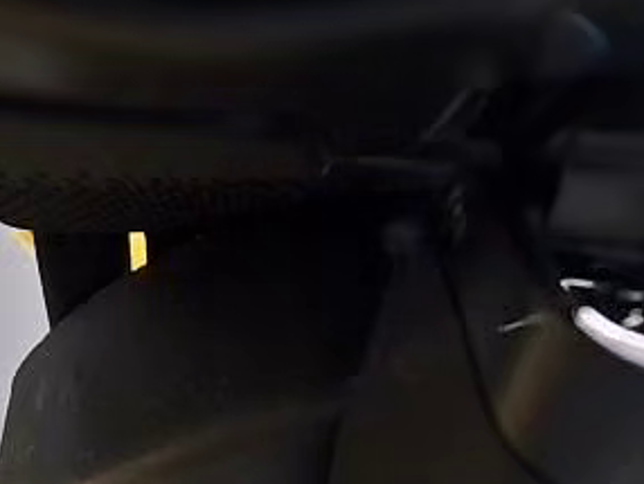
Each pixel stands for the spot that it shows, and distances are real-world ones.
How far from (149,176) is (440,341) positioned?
1.26 inches

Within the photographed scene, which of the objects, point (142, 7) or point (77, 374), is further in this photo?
point (77, 374)

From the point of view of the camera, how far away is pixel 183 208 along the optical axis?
3.17 inches

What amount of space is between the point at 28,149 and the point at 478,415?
0.156ft

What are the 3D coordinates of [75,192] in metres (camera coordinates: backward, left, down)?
(-0.076, 0.028, -0.006)

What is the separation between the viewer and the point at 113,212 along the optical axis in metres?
0.081

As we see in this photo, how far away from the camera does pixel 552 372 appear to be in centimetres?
5.8

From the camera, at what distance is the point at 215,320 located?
0.085 metres

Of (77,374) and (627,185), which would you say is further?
(77,374)

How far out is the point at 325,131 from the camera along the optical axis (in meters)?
0.064

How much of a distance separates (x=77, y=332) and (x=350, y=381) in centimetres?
4.7

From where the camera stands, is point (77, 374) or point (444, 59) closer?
point (444, 59)

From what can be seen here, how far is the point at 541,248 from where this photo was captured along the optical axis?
6.2 centimetres

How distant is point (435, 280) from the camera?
0.223ft

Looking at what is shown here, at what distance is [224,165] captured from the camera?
0.212ft

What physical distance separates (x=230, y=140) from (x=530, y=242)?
1.09 inches

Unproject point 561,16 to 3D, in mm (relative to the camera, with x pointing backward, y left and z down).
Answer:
(-58, -18, -17)

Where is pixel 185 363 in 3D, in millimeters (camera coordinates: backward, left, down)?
(-85, 18, 15)

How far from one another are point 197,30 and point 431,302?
0.107 ft

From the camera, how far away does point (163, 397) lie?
0.085 metres
